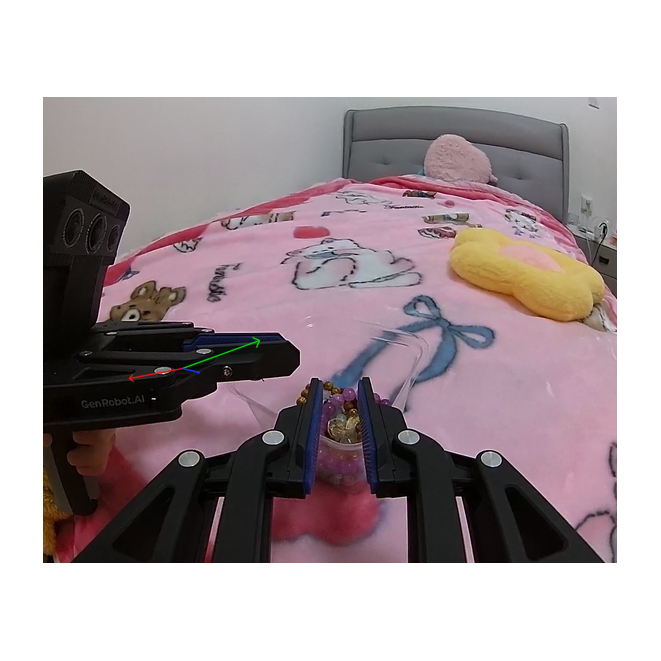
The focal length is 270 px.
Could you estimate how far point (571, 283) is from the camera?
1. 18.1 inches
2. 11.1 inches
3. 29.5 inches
2. 11.1 inches
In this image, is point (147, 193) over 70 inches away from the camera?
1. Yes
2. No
2. No
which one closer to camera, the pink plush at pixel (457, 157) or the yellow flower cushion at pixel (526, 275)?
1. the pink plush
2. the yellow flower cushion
2. the yellow flower cushion
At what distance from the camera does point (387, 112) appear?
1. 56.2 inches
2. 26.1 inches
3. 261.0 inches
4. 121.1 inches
1. 56.2 inches
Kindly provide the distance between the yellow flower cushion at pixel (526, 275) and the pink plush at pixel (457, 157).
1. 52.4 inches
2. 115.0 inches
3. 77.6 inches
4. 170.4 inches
1. 52.4 inches
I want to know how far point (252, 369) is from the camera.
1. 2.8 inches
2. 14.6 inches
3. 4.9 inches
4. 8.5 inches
3. 4.9 inches
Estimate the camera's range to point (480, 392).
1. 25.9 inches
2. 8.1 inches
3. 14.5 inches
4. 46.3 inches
2. 8.1 inches
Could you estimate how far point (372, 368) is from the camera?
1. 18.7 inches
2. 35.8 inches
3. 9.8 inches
3. 9.8 inches
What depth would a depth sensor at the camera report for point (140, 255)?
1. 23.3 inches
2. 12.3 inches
1. 23.3 inches
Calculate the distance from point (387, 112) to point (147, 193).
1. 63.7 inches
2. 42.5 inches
1. 63.7 inches
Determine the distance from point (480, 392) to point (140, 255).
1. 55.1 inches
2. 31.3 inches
2. 31.3 inches
